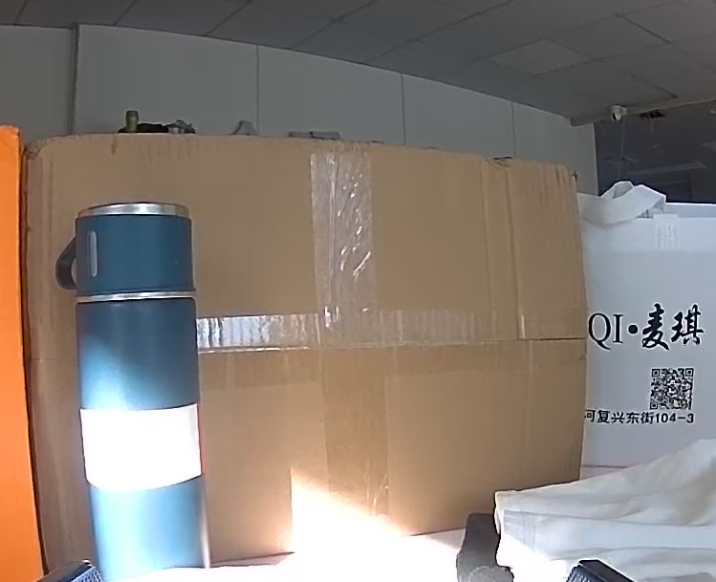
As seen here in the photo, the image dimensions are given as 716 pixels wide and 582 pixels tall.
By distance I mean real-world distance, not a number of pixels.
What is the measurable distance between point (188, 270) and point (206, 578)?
0.526 ft

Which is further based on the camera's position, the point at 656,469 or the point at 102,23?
the point at 102,23

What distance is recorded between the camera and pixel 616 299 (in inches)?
24.98

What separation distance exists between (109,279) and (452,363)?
0.258 metres

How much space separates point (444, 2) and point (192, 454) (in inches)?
154.48

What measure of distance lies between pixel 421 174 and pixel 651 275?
26.0cm

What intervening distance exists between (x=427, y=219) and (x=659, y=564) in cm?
29.0

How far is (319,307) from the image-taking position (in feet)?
1.543

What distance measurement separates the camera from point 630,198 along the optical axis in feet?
2.042

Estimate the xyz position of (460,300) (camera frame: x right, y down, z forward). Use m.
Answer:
(0.073, 0.006, 0.512)

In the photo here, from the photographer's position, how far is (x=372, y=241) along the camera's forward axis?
1.603ft

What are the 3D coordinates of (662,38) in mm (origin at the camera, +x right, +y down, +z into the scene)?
(1932, -1665, 4080)

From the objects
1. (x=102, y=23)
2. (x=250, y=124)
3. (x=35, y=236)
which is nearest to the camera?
(x=35, y=236)

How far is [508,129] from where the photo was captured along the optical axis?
5.598 metres

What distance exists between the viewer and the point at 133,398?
1.135 feet

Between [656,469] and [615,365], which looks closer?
[656,469]

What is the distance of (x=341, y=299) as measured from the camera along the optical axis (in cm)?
47.6

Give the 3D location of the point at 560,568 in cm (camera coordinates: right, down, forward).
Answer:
(9.4, 12.4, 29.9)

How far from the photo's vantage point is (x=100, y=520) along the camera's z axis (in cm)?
34.8

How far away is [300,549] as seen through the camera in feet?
1.523

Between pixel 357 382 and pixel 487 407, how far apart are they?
106mm

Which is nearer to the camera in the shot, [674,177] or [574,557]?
[574,557]

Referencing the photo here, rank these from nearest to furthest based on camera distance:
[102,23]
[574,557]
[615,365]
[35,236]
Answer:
1. [574,557]
2. [35,236]
3. [615,365]
4. [102,23]
